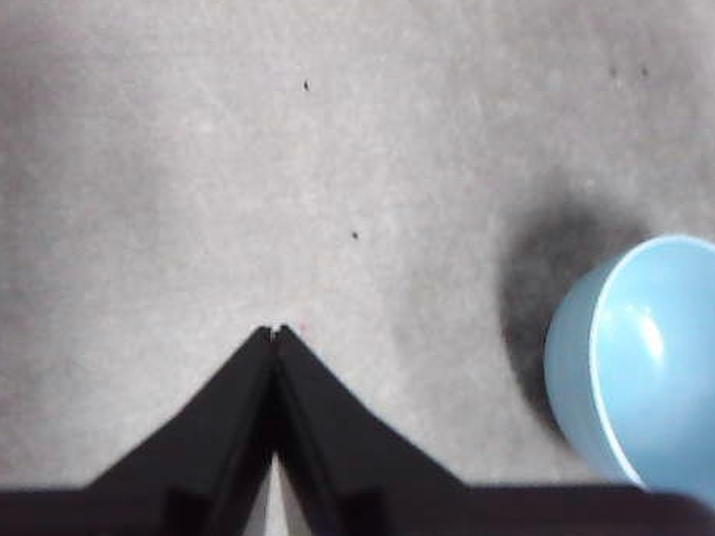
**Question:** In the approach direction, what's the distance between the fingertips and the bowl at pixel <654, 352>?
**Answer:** 21 cm.

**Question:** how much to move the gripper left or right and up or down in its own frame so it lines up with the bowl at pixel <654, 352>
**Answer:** 19 cm right; 13 cm down.

